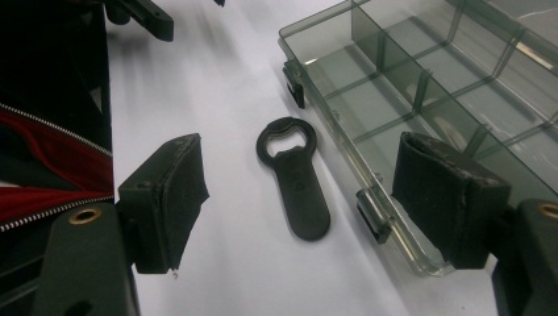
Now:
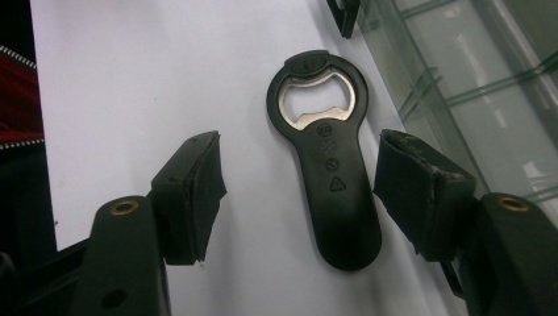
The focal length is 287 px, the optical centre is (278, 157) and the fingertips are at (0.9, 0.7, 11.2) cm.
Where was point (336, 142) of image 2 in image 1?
[298, 164]
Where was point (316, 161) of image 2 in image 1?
[286, 175]
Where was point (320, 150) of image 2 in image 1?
[289, 169]
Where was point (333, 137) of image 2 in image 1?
[296, 161]
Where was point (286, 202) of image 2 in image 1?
[270, 205]
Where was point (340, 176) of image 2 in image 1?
[301, 182]
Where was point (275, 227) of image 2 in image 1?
[263, 221]
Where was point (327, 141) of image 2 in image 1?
[292, 164]
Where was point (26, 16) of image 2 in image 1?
[107, 116]
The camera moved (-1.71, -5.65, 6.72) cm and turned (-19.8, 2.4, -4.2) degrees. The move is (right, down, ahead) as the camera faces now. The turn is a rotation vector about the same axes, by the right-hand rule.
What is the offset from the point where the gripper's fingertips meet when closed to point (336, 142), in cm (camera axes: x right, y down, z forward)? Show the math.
In image 1: (298, 164)
Lens distortion: small
Corrected for the turn = (298, 164) rotated by (19.8, -2.4, 4.2) degrees = (290, 63)
Disparity in y = 63 − 142 = -79 px
Pixels from centre = 63 − 157 = -94 px
Depth = (focal length × move down − pixels from centre × move ahead) ÷ disparity = (287 × (-5.65) − (-94) × 6.72) ÷ (-79) = (-1621.55 − (-631.68)) ÷ (-79) = -989.87 ÷ (-79) = 12.5 cm
Right of the camera = (x − centre x) × depth ÷ focal length = (336 − 278) × 12.5 ÷ 287 = 2.5 cm
Down from the camera = (y − centre y) × depth ÷ focal length = (142 − 157) × 12.5 ÷ 287 = -0.7 cm
Offset = (right, down, depth) − fingertips = (2.5, -0.7, 12.5) − (0.9, 0.7, 11.2) = (1.6, -1.4, 1.3) cm
Would the fingertips close on that exact spot? no
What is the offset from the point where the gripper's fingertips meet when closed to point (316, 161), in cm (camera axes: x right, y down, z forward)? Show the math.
In image 1: (286, 175)
Lens distortion: small
Corrected for the turn = (286, 175) rotated by (19.8, -2.4, 4.2) degrees = (276, 74)
Disparity in y = 74 − 161 = -87 px
Pixels from centre = 74 − 157 = -83 px
Depth = (focal length × move down − pixels from centre × move ahead) ÷ disparity = (287 × (-5.65) − (-83) × 6.72) ÷ (-87) = (-1621.55 − (-557.76)) ÷ (-87) = -1063.79 ÷ (-87) = 12.2 cm
Right of the camera = (x − centre x) × depth ÷ focal length = (316 − 278) × 12.2 ÷ 287 = 1.6 cm
Down from the camera = (y − centre y) × depth ÷ focal length = (161 − 157) × 12.2 ÷ 287 = 0.2 cm
Offset = (right, down, depth) − fingertips = (1.6, 0.2, 12.2) − (0.9, 0.7, 11.2) = (0.7, -0.5, 1.0) cm
Would the fingertips close on that exact spot? maybe
